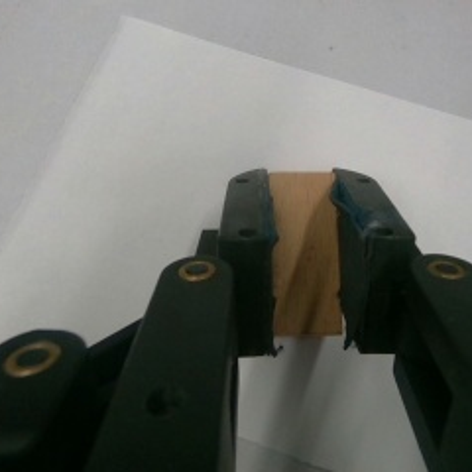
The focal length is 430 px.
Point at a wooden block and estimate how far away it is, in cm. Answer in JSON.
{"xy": [303, 256], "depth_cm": 10.1}
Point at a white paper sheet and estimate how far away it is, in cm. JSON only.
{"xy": [195, 113], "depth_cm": 12.4}
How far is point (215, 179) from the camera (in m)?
0.119
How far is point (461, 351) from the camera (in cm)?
5.9
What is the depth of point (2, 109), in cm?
12.3
